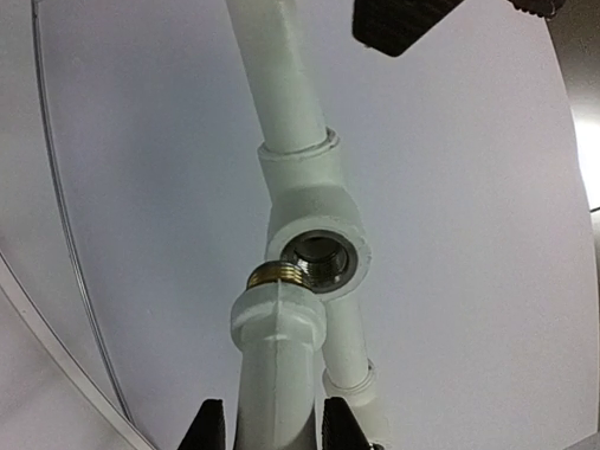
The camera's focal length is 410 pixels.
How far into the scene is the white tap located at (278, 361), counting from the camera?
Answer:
Approx. 0.095 meters
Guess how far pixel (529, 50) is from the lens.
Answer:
Approx. 0.616 meters
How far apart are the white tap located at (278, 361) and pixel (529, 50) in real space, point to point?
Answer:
Approx. 0.756 meters
